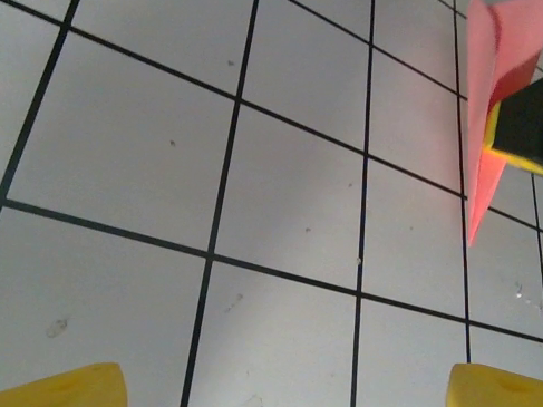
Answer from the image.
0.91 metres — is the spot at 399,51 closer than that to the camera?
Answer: yes
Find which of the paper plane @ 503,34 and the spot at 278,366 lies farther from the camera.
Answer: Farther: the paper plane @ 503,34
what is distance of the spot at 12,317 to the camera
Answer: I'd say 18.2 centimetres.
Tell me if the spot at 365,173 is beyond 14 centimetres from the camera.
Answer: yes
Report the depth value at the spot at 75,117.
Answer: It's about 22.1 centimetres away.
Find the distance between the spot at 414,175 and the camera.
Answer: It's about 33.2 centimetres away.
